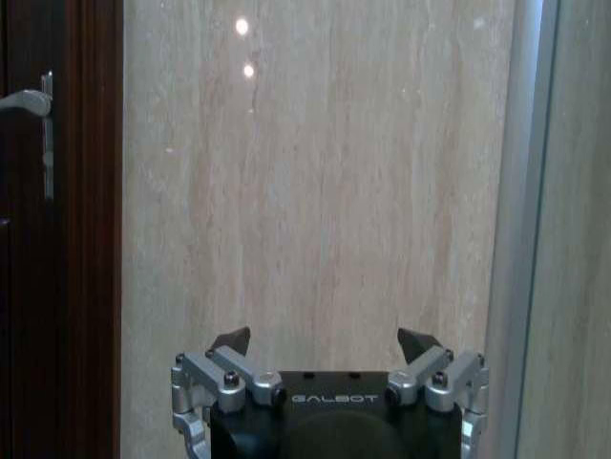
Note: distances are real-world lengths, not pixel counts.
Measured point to point, the spot at <527, 271> and the spot at <516, 308> are 4.1 cm apart.
The camera sees the spot at <45, 259> at a depth of 44.5 cm.
The camera is separated from the spot at <516, 308> by 41.9 cm.
Ranking the spot at <162, 27> and the spot at <263, 427> by depth, the farther comes out as the spot at <162, 27>.
Seen from the camera, the spot at <475, 61> lies at a depth of 42.8 cm.
From the lens, the spot at <502, 144> is about 44.3 cm away.
The direct distance between the spot at <162, 27> and the spot at <263, 427> works out to 37.5 cm.
Between the spot at <45, 259> and the spot at <502, 144>, the distance is 67.5 cm.
